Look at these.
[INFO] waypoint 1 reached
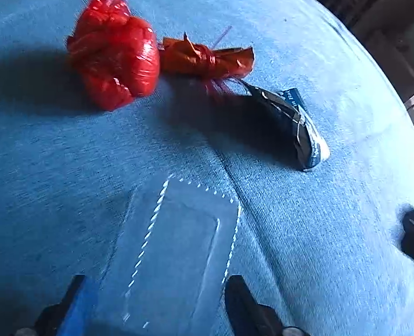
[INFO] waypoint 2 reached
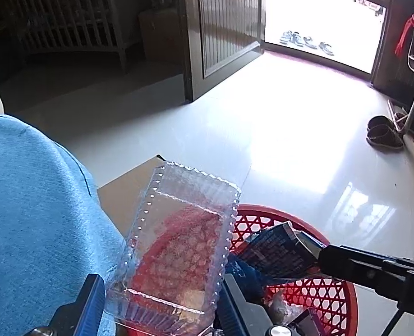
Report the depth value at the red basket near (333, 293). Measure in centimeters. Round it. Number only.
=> 28
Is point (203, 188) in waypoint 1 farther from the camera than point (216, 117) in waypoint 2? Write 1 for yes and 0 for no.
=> 0
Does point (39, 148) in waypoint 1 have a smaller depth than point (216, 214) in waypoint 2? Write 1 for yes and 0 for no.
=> 0
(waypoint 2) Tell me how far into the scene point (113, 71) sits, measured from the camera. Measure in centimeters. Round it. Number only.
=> 185
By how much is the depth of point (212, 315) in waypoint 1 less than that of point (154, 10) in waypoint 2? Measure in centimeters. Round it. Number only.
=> 154
